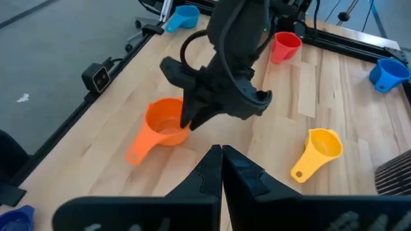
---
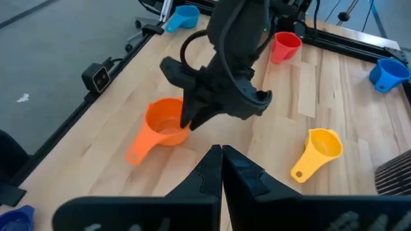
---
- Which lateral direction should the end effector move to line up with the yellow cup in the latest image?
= right
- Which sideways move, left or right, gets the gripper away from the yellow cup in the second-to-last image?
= left
